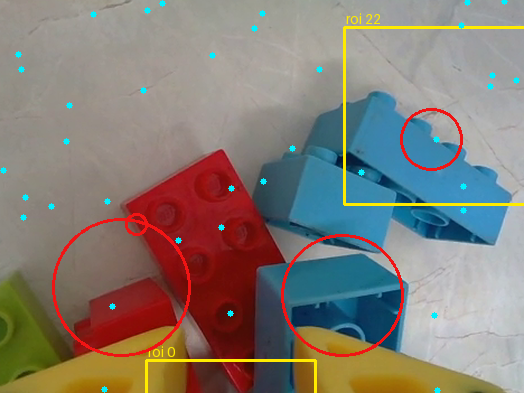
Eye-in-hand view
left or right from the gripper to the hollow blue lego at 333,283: right
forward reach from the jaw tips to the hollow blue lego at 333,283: 12 mm
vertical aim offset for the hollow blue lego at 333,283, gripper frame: up 8 mm
